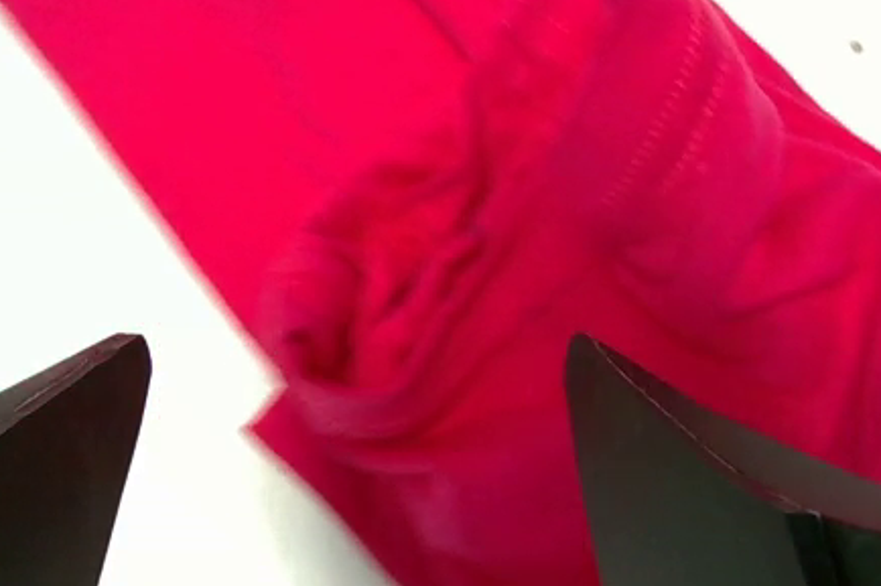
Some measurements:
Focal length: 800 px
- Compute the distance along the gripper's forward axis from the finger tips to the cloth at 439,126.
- 9.5 centimeters.
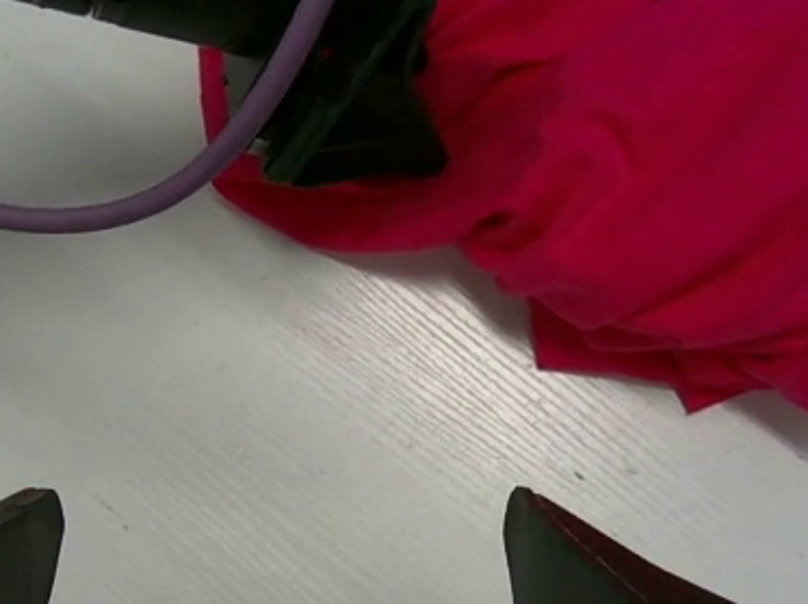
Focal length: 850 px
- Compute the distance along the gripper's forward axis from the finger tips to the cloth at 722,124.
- 18.4 centimeters.
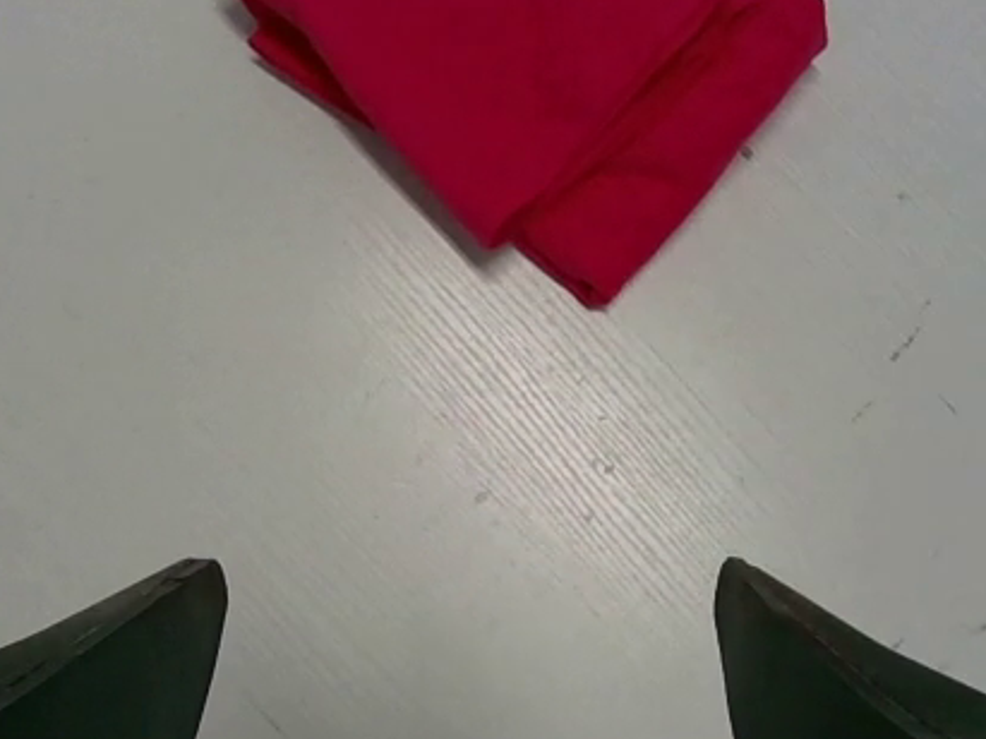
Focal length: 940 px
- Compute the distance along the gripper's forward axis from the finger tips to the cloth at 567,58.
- 30.4 centimeters.
